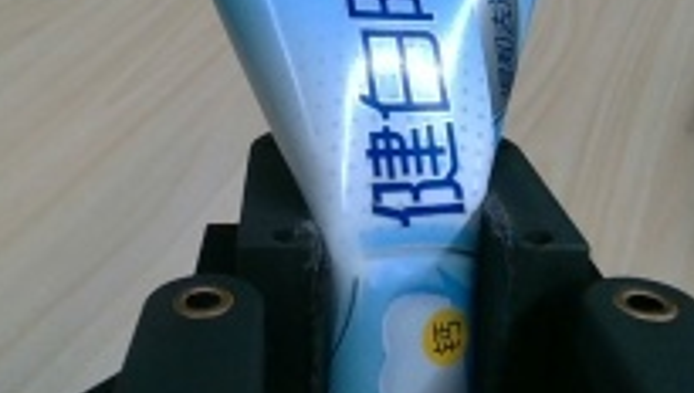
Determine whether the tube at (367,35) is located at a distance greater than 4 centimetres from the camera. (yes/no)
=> yes
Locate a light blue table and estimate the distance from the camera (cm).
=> no light blue table visible
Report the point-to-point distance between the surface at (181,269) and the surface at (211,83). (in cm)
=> 10.5
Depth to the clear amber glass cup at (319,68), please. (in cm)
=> not found
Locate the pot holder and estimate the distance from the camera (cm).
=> no pot holder in view
